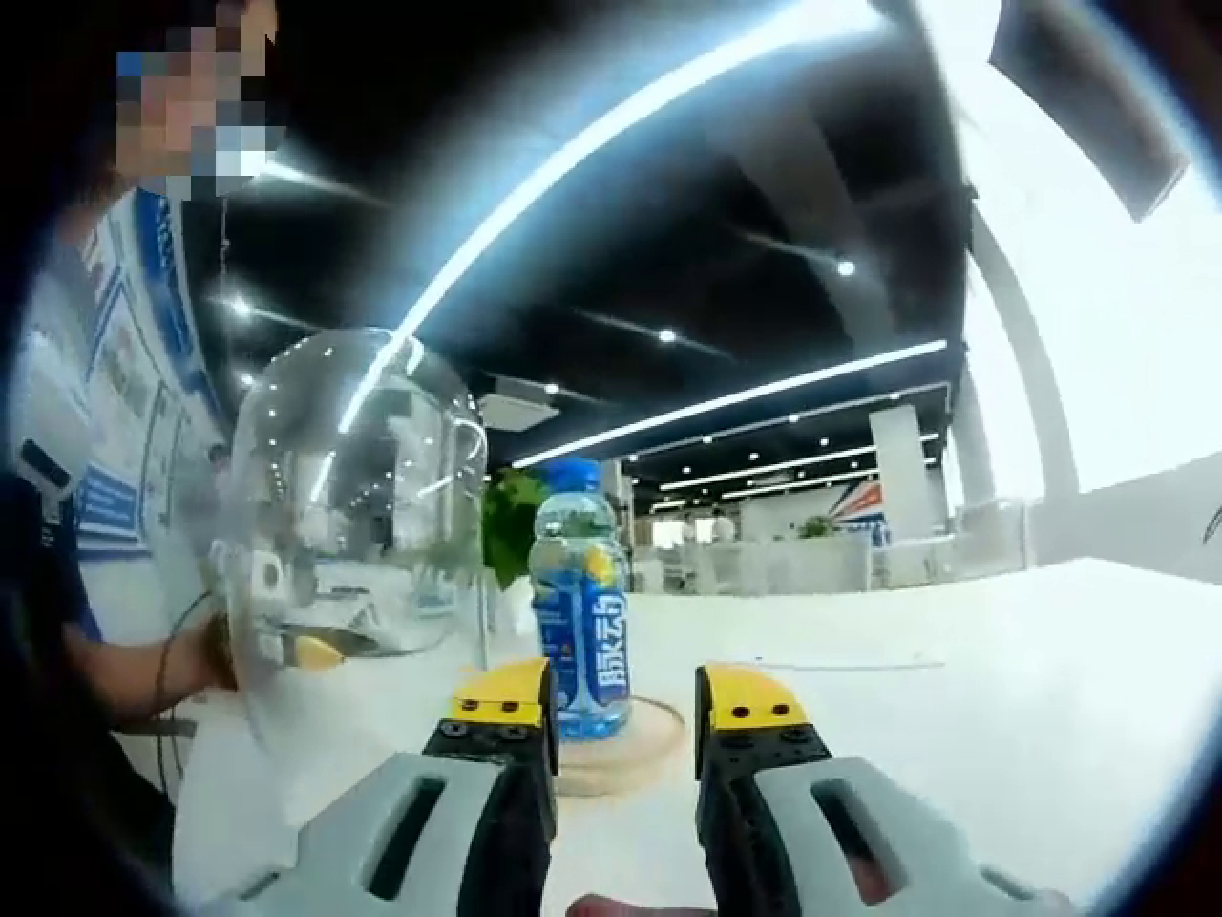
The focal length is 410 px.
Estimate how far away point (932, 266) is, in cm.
224.6
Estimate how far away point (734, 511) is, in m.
5.175
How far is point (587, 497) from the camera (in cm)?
29.1
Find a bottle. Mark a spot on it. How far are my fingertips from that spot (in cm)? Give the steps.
Where the fingertips would meet: at (661, 633), depth ≈ 12.8 cm
Bottle: at (579, 564), depth ≈ 26.4 cm
Ahead = object depth - fingertip depth = 26.4 - 12.8 = 13.6 cm
Right of the fingertips ≈ -4.3 cm
Down from the fingertips ≈ 0.8 cm
Total distance = √(ahead² + right² + down²) = √(13.6² + (-4.3)² + 0.8²) = 14.3 cm
